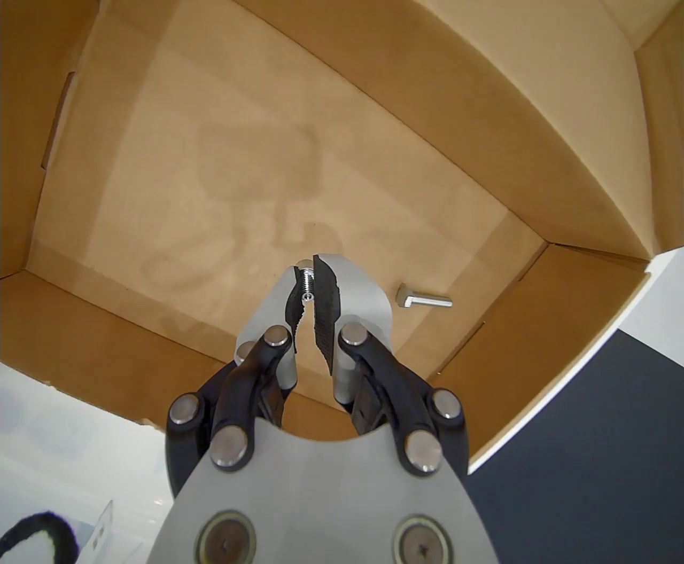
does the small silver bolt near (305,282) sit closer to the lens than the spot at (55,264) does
yes
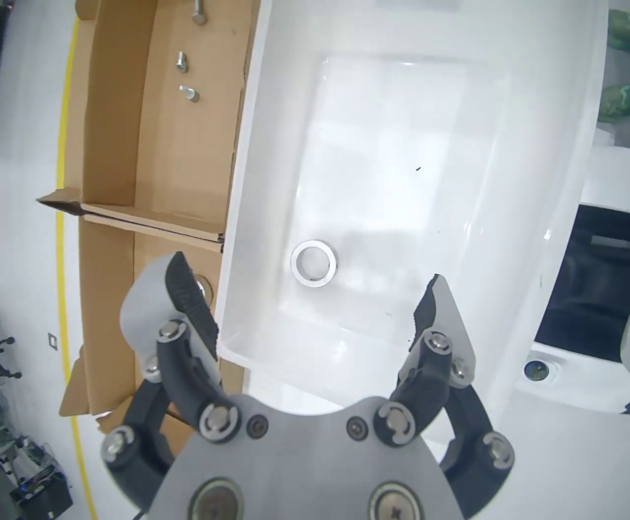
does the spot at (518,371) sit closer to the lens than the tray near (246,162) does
no
